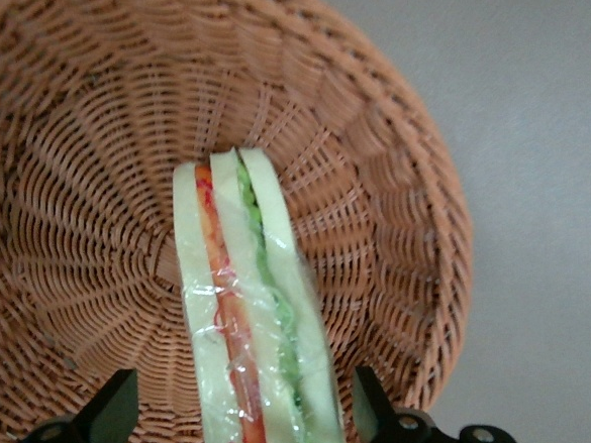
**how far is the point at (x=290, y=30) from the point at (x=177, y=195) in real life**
About 0.09 metres

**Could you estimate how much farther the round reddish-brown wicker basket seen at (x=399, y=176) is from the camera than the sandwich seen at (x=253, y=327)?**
About 0.03 metres

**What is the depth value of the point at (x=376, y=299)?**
About 0.22 metres

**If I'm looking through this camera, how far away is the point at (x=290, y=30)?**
About 0.15 metres

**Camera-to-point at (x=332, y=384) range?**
About 0.14 metres

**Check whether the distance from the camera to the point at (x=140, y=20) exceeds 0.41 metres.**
No

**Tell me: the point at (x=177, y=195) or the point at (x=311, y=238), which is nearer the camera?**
The point at (x=177, y=195)

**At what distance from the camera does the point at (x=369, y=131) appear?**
About 0.17 metres

